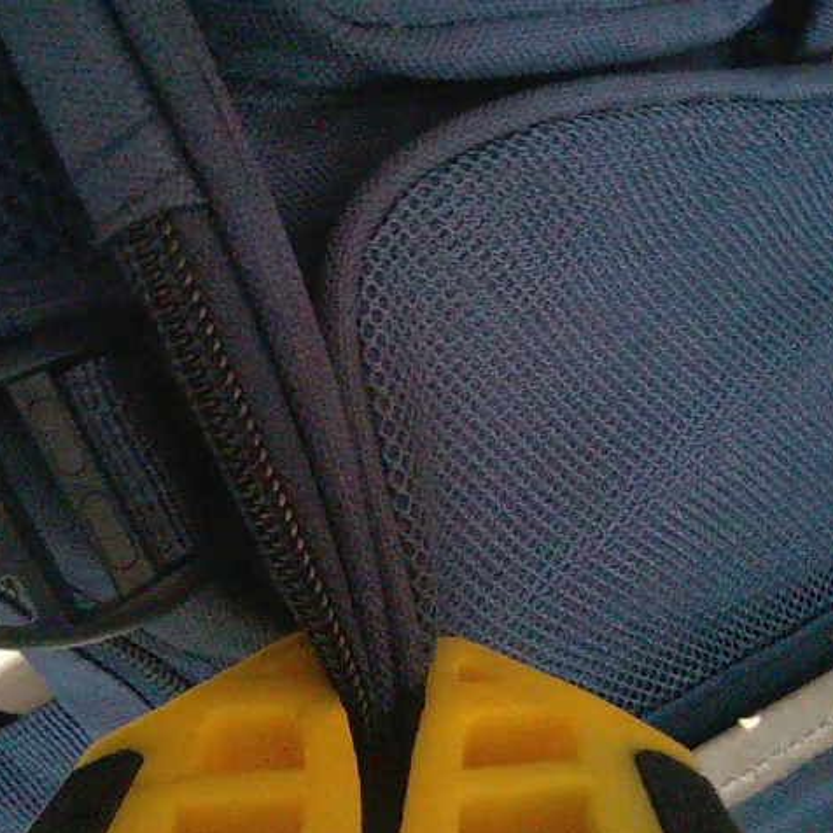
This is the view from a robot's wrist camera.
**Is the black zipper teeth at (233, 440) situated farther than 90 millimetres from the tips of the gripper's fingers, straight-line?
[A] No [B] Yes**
A

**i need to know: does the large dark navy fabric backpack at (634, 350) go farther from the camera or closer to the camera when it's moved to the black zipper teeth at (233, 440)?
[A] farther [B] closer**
B

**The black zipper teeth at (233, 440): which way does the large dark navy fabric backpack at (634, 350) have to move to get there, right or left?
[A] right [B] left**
B

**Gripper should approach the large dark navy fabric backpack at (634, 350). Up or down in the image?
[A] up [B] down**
A

